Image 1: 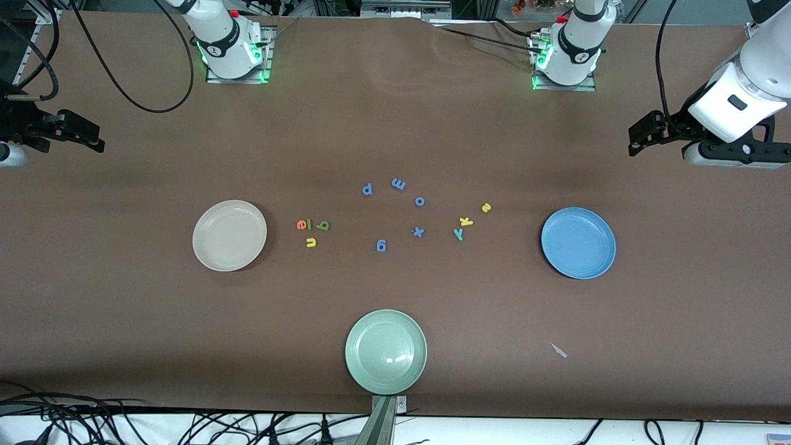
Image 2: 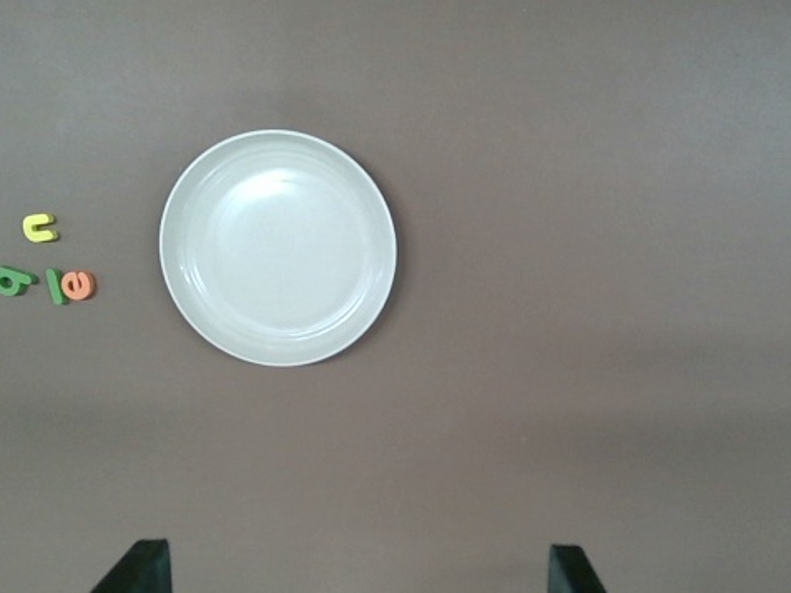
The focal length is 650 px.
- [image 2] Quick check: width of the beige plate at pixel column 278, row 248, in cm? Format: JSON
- {"estimate_cm": 20.0}
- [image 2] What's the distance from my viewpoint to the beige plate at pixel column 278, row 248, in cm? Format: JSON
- {"estimate_cm": 55.9}
